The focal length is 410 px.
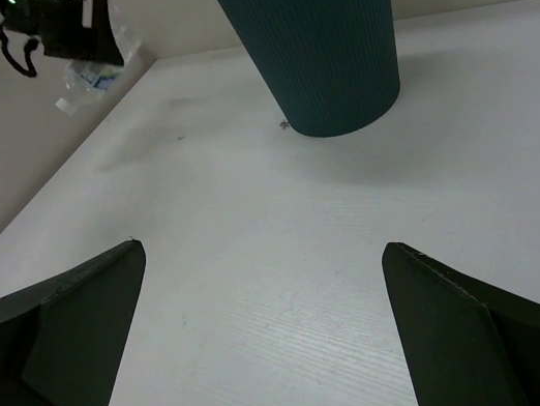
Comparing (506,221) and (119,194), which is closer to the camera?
(506,221)

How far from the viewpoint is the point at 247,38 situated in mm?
469

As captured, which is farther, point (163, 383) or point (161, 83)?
point (161, 83)

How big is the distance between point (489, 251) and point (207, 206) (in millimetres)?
333

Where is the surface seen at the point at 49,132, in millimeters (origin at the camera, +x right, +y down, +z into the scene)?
(-454, -146, 820)

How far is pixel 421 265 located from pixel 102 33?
2.000 ft

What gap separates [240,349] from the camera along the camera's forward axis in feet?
1.26

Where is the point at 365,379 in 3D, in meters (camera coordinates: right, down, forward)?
(0.075, 0.138, 0.323)

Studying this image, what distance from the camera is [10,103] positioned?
2.462ft

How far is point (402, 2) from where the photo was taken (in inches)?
25.70

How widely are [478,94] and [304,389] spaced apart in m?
0.39

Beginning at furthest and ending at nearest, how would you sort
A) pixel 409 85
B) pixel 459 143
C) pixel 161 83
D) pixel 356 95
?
pixel 161 83 > pixel 409 85 > pixel 356 95 > pixel 459 143

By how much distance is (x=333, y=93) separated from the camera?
484mm

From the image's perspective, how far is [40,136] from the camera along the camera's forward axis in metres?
0.81

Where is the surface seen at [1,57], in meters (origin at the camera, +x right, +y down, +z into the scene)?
(-0.496, -0.269, 0.729)

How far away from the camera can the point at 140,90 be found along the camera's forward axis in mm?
916

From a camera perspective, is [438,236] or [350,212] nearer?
[438,236]

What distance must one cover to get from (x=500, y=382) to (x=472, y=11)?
0.68m

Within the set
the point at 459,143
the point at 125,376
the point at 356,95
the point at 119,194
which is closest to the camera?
the point at 125,376

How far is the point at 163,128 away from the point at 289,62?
35.6 centimetres

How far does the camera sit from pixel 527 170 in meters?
0.39

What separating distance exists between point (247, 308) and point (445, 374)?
1.066ft

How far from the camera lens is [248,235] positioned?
0.48 metres
